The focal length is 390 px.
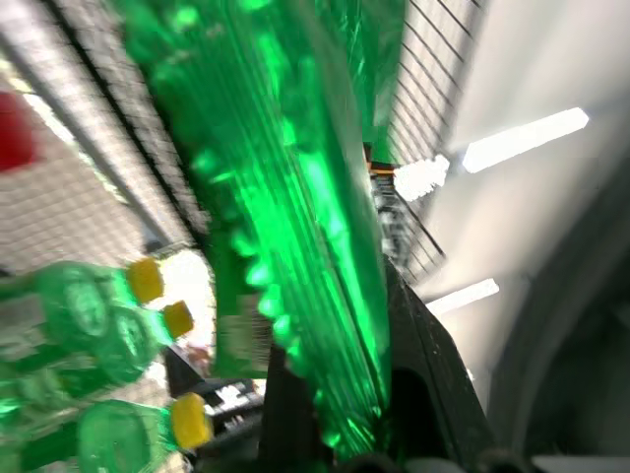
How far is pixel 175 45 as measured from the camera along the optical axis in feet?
0.197

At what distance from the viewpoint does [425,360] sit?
64 mm

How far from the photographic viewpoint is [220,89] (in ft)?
0.203

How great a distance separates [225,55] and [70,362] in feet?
0.790

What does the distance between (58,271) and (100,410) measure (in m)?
0.086

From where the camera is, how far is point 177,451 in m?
0.239

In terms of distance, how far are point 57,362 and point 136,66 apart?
23.3cm

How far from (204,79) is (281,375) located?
2.05 inches

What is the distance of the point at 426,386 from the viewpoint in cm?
6.2

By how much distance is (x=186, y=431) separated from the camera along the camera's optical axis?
0.233m

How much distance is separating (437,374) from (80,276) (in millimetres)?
239

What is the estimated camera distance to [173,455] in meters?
0.236

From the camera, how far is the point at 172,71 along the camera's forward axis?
0.061 m

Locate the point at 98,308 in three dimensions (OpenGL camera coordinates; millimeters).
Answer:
(-134, -44, -239)

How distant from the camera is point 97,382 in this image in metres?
0.239

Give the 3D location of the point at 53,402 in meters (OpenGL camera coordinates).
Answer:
(-0.153, -0.096, -0.224)

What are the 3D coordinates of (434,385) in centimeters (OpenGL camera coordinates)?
(1.9, -2.4, -6.2)
